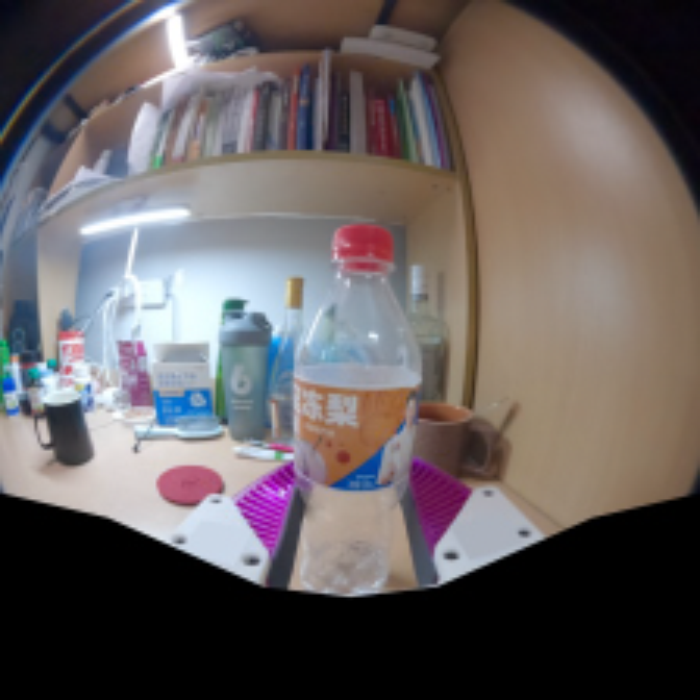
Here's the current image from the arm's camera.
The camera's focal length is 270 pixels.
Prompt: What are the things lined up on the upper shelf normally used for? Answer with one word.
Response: Reading

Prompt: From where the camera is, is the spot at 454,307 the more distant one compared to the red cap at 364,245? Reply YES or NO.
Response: YES.

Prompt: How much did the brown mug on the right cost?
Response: I can't tell the mug's price from a photo.

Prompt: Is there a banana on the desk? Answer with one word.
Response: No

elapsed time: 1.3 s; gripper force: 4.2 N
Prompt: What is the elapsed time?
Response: 1.3 s

